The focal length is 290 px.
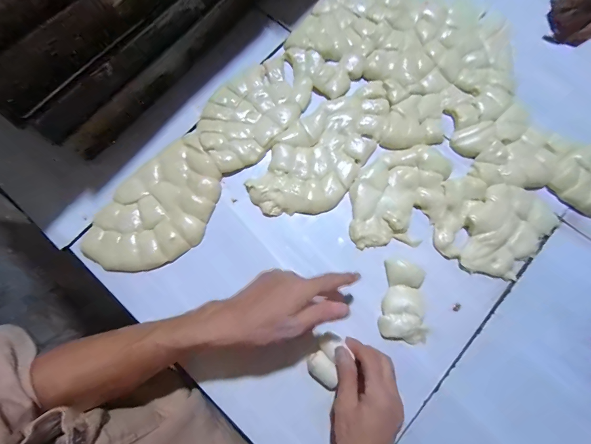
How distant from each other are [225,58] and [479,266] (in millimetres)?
520

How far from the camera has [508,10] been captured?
0.487m

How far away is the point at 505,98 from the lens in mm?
443

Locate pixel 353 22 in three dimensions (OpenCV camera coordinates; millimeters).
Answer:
(97, -334, 485)

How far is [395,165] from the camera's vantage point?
0.428m

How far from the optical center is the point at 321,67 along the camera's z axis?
1.535ft

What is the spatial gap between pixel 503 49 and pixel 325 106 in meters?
0.301

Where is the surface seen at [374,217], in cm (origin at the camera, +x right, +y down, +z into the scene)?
(11.2, -0.6, 41.1)

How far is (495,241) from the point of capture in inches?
15.57

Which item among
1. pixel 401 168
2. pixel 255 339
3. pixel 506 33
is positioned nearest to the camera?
pixel 255 339

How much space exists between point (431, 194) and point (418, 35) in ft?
0.893

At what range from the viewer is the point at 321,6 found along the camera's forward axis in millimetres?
495

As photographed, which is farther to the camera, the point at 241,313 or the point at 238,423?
the point at 238,423

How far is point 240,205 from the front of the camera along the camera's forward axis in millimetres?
430

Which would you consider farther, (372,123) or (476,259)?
(372,123)

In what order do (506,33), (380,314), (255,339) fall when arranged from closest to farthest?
1. (255,339)
2. (380,314)
3. (506,33)

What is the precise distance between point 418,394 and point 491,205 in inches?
10.79

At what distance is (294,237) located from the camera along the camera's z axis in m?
0.429

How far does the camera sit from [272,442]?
38.0cm

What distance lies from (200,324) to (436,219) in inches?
13.21

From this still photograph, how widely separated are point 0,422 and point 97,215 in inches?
10.28

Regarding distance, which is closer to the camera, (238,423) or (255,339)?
(255,339)

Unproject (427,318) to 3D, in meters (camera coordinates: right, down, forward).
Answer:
(0.183, 0.133, 0.401)
